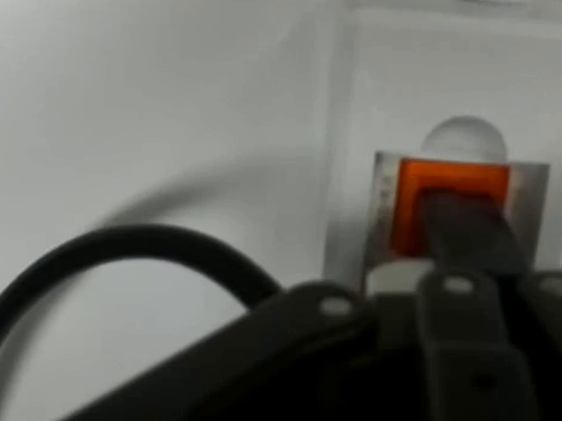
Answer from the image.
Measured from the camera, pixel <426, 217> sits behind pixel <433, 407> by 6.2 centimetres.
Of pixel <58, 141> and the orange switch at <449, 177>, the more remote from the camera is pixel <58, 141>.
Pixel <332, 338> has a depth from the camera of 11.5 centimetres.
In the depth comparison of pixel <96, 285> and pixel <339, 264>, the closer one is pixel <339, 264>.
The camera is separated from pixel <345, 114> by 17.1 centimetres.
